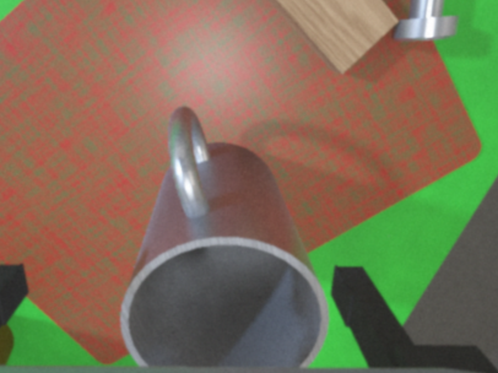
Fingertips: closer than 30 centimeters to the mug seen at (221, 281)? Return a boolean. True
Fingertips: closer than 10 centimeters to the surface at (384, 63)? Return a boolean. False
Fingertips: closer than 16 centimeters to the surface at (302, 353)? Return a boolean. True
